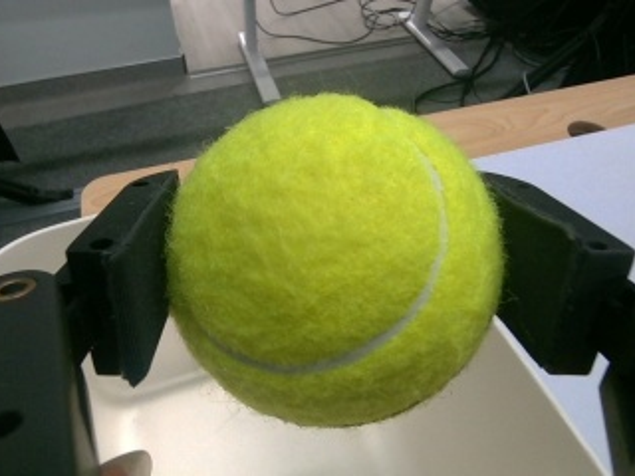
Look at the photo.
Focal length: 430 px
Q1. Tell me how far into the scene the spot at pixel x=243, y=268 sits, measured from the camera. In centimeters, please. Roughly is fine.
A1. Maybe 8 centimeters.

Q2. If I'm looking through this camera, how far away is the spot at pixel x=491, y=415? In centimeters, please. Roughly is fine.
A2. The depth is 17 centimeters.

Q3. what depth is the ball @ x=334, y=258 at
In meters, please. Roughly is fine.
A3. Approximately 0.07 meters.

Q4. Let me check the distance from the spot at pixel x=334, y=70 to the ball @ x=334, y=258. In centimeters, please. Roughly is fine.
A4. Around 180 centimeters.

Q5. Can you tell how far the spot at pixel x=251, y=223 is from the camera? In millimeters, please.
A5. It's 75 millimeters away.

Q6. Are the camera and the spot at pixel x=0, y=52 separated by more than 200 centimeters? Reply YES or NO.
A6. NO

